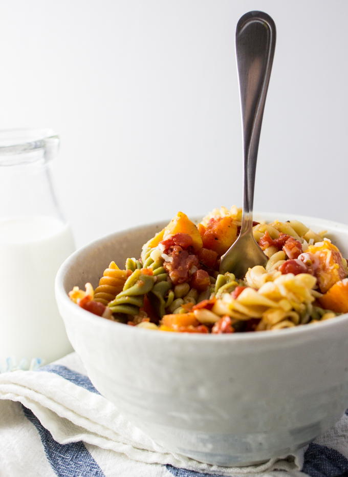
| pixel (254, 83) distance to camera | 37.6 cm |
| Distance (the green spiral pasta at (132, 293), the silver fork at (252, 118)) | 11.2 cm |
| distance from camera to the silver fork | 38.0 cm |
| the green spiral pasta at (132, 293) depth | 35.3 cm |
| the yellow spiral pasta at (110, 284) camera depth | 37.8 cm |
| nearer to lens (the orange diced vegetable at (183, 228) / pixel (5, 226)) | The orange diced vegetable at (183, 228) |
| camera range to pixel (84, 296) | 33.9 cm |
